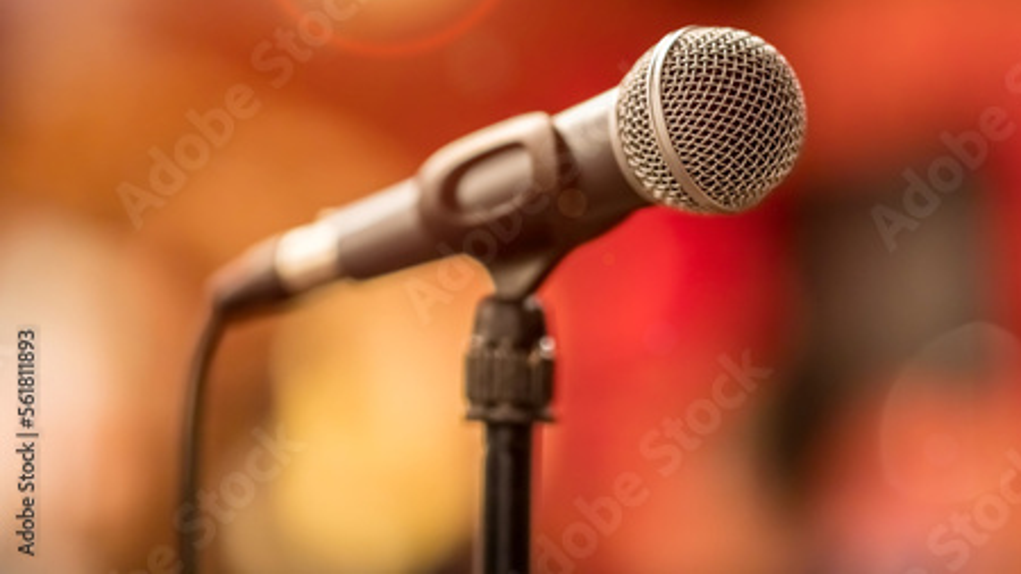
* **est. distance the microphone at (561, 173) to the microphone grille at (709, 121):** 0.049 metres
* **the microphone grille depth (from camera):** 0.430 metres
